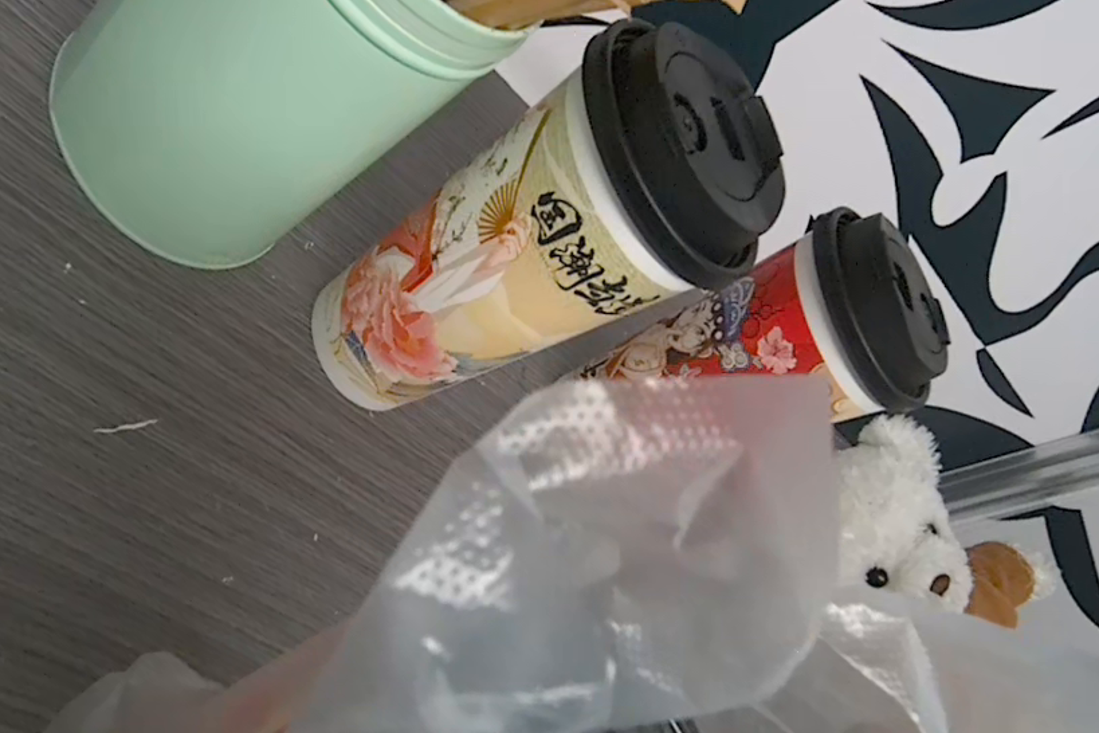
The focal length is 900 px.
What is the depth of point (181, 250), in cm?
33.4
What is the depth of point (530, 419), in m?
0.10
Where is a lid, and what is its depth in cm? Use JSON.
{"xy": [890, 324], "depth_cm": 36.3}
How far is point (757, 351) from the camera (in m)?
0.38
